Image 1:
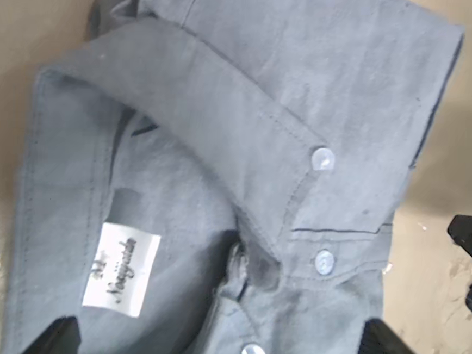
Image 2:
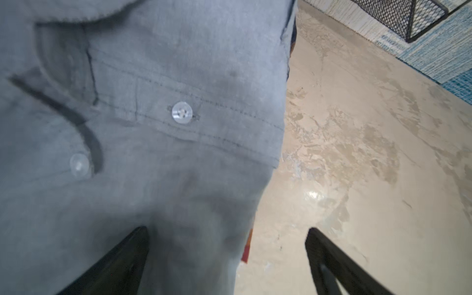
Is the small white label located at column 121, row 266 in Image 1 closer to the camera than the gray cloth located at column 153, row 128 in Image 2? no
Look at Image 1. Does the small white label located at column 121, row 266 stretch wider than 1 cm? yes
